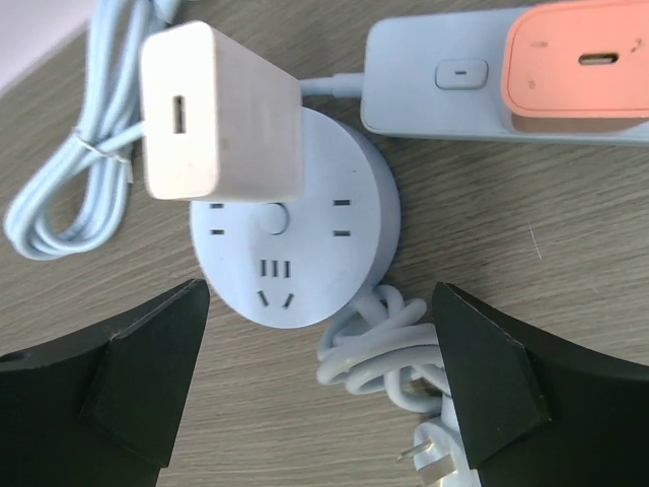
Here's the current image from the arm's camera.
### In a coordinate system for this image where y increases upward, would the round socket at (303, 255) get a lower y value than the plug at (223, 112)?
yes

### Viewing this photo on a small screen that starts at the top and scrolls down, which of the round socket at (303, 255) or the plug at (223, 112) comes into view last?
the round socket

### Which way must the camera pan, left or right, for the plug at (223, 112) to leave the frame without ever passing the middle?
right

